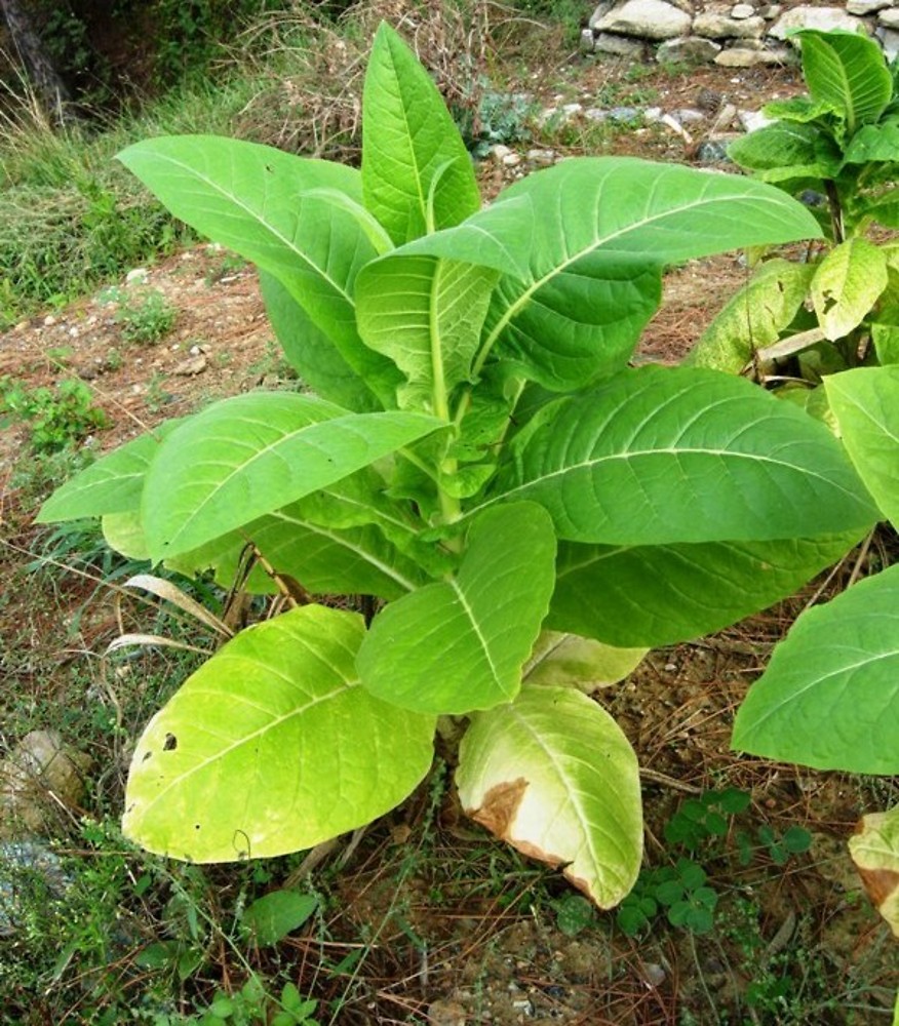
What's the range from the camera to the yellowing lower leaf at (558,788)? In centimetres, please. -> 145
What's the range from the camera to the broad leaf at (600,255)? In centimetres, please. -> 138
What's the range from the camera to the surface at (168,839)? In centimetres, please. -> 142
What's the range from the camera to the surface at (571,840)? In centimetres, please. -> 142
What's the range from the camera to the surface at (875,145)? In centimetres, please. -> 173
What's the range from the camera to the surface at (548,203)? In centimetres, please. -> 141
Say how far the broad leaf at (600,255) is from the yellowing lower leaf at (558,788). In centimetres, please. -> 51
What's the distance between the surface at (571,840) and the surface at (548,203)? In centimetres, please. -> 61
